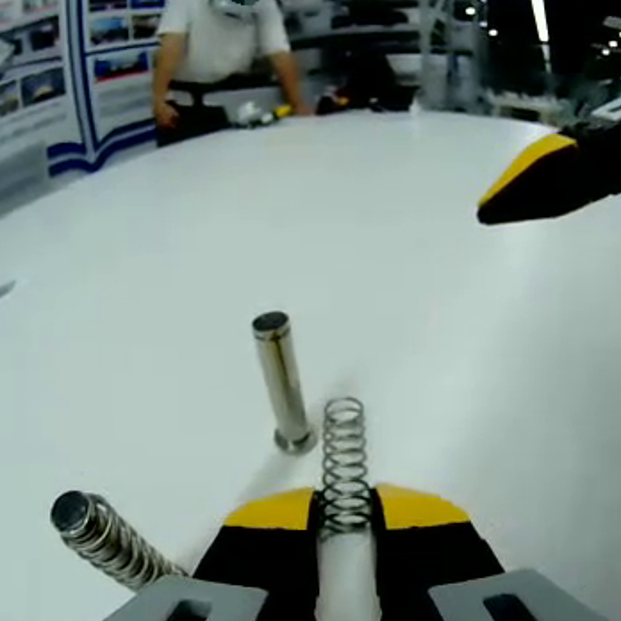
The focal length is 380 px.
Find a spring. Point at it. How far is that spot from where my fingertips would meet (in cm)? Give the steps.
Where the fingertips would meet: at (346, 488), depth ≈ 11.6 cm
Spring: at (343, 448), depth ≈ 13.5 cm
Ahead = object depth − fingertip depth = 13.5 − 11.6 = 1.9 cm
Right of the fingertips ≈ -0.1 cm
Down from the fingertips ≈ -0.7 cm
Total distance = √(ahead² + right² + down²) = √(1.9² + (-0.1)² + (-0.7)²) = 2.0 cm
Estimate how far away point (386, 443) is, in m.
0.140
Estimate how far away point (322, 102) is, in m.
1.341
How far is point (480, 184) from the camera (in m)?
0.431
